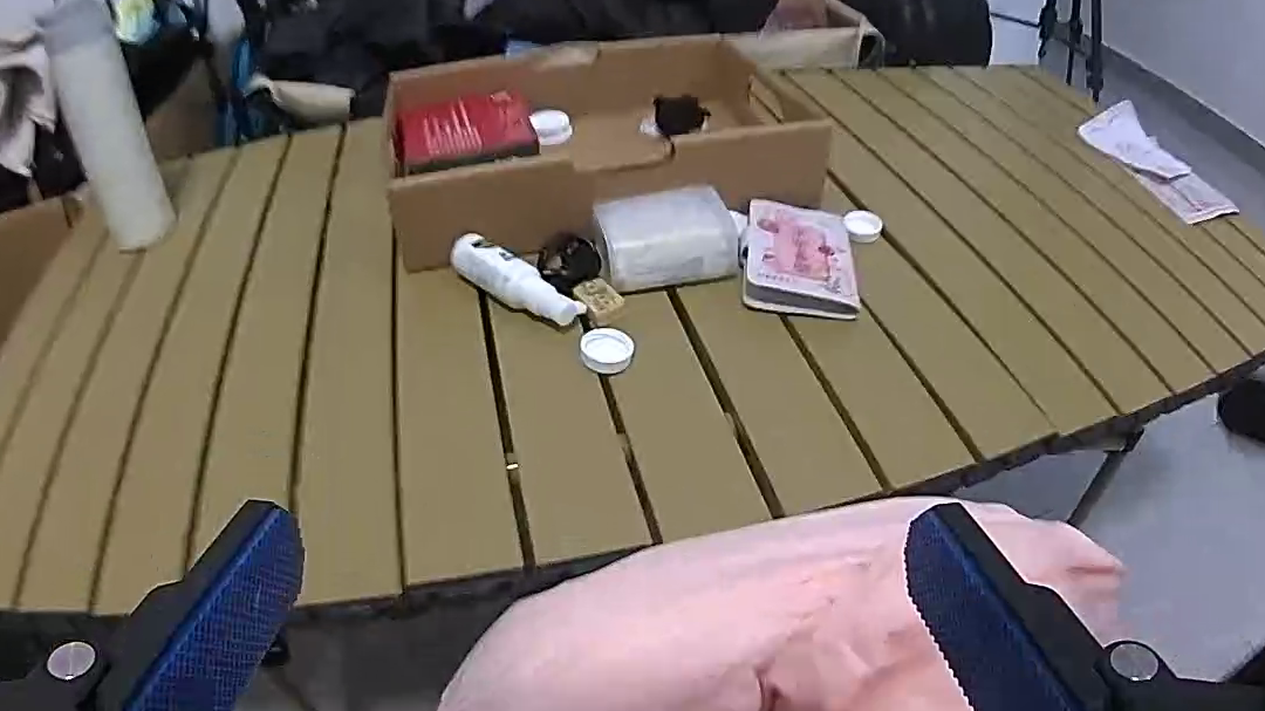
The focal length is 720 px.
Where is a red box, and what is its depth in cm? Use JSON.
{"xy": [464, 129], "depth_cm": 55.9}
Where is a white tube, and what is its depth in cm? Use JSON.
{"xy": [514, 278], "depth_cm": 42.7}
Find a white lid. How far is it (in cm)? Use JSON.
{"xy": [549, 125], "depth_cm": 59.6}
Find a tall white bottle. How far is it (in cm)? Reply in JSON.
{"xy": [102, 116], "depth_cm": 45.0}
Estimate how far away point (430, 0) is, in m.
0.766
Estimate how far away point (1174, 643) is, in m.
0.622
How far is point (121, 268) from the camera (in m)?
0.500
